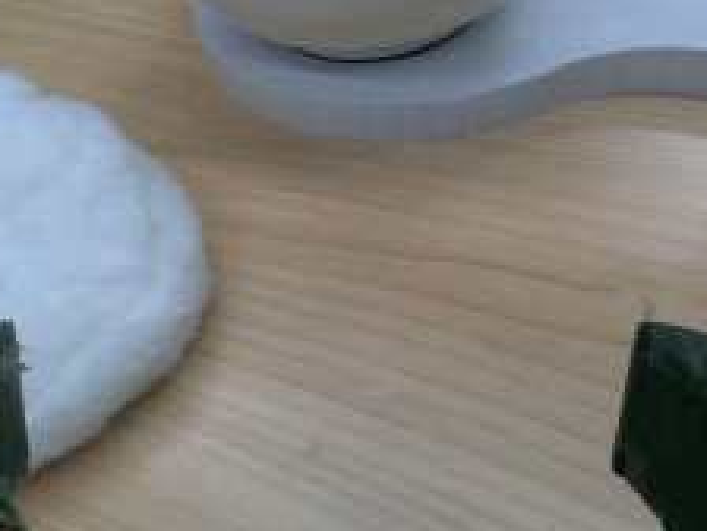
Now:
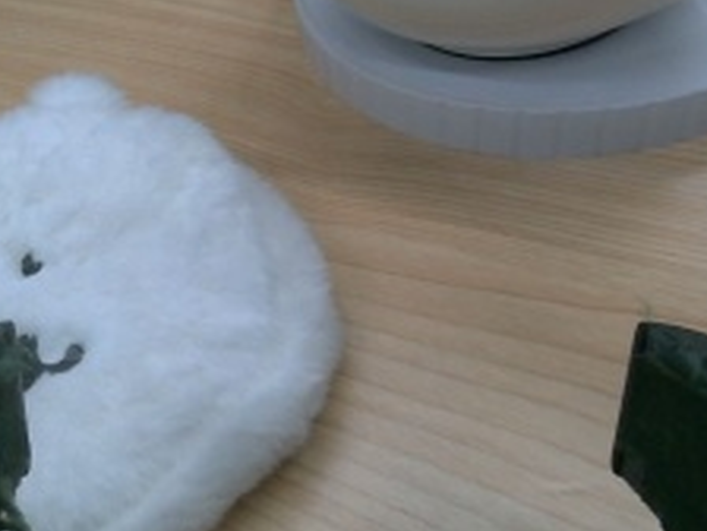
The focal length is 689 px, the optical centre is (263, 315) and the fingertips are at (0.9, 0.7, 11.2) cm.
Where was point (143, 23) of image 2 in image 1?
[64, 31]
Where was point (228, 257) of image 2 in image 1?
[115, 214]
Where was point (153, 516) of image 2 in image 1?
[45, 415]
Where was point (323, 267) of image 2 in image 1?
[197, 224]
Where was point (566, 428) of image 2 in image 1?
[387, 348]
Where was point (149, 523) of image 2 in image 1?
[42, 422]
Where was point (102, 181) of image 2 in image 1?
[13, 155]
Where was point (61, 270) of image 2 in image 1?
out of view
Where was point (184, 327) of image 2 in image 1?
[76, 269]
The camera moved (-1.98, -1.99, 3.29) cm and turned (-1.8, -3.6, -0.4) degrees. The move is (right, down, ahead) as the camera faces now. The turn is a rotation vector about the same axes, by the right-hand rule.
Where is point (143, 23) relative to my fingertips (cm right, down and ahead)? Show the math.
Same point in image 1: (64, 31)
Lens distortion: small
With the camera's turn undone = (64, 31) rotated by (1.8, 3.6, 0.4) degrees = (110, 9)
Parallax in x = 110 - 143 = -33 px
Pixels from centre = 110 - 263 = -153 px
Depth = (focal length * move right - pixels from centre * move ahead) / parallax = (689 * (-1.98) - (-153) * 3.29) / (-33) = (-1364.22 - (-503.37)) / (-33) = -860.85 / (-33) = 26.1 cm
Right of the camera = (x - centre x) * depth / focal length = (143 - 263) * 26.1 / 689 = -4.5 cm
Down from the camera = (y - centre y) * depth / focal length = (23 - 315) * 26.1 / 689 = -11.1 cm
Offset = (right, down, depth) - fingertips = (-4.5, -11.1, 26.1) - (0.9, 0.7, 11.2) = (-5.4, -11.8, 14.9) cm
Is that point where the fingertips would close? no
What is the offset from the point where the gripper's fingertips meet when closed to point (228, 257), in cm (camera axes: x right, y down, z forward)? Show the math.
Same point in image 1: (115, 214)
Lens distortion: small
With the camera's turn undone = (115, 214) rotated by (1.8, 3.6, 0.4) degrees = (160, 192)
Parallax in x = 160 - 228 = -68 px
Pixels from centre = 160 - 263 = -103 px
Depth = (focal length * move right - pixels from centre * move ahead) / parallax = (689 * (-1.98) - (-103) * 3.29) / (-68) = (-1364.22 - (-338.87)) / (-68) = -1025.35 / (-68) = 15.1 cm
Right of the camera = (x - centre x) * depth / focal length = (228 - 263) * 15.1 / 689 = -0.8 cm
Down from the camera = (y - centre y) * depth / focal length = (257 - 315) * 15.1 / 689 = -1.3 cm
Offset = (right, down, depth) - fingertips = (-0.8, -1.3, 15.1) - (0.9, 0.7, 11.2) = (-1.7, -2.0, 3.9) cm
Is that point where the fingertips would close? no
